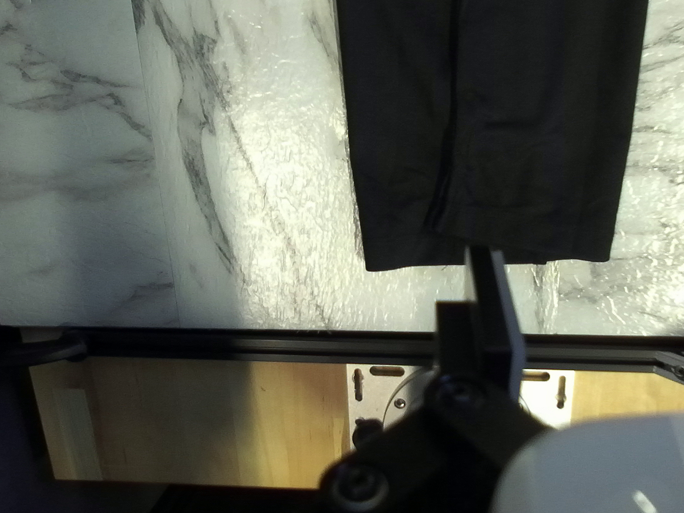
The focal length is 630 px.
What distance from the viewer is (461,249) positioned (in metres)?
0.476

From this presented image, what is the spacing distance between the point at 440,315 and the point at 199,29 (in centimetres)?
39.9

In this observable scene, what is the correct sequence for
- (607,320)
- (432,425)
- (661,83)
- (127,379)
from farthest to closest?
(127,379), (607,320), (661,83), (432,425)

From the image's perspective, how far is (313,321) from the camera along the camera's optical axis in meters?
0.527

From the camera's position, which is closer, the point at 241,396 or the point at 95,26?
the point at 95,26

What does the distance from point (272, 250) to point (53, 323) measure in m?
0.205

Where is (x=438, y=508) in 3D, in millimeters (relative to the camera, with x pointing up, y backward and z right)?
(-41, -104, 16)

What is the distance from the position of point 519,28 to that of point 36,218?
1.303 feet

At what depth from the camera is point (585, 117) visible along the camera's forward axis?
436mm

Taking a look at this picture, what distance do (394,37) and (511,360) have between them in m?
0.375

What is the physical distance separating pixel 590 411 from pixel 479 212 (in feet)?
0.644

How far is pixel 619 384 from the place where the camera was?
49.5 cm

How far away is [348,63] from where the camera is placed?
454mm

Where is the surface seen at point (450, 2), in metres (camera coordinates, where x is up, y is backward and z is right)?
(0.170, -0.432, 0.073)

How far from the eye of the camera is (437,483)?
10.1 cm

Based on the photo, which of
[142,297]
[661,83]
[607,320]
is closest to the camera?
[661,83]

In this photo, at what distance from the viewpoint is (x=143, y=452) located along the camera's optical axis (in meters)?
0.607

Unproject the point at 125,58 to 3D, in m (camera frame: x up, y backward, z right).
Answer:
(0.142, -0.490, -0.154)

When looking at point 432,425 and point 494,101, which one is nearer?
point 432,425

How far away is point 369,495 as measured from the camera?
94 millimetres

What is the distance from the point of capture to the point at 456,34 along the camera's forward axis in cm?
43.6

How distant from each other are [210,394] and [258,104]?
0.834 feet
